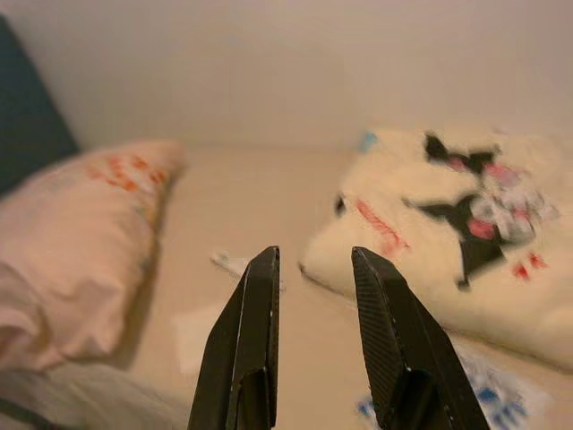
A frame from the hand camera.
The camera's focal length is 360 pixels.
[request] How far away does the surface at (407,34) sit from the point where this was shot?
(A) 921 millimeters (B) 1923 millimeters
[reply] A
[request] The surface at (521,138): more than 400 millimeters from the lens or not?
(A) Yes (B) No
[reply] A
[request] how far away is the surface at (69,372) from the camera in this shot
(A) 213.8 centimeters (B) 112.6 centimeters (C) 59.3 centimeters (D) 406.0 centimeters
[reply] C
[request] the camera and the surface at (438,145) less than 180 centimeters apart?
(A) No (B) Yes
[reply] B
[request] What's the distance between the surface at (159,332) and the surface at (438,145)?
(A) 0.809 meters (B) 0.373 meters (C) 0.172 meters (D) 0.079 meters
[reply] A
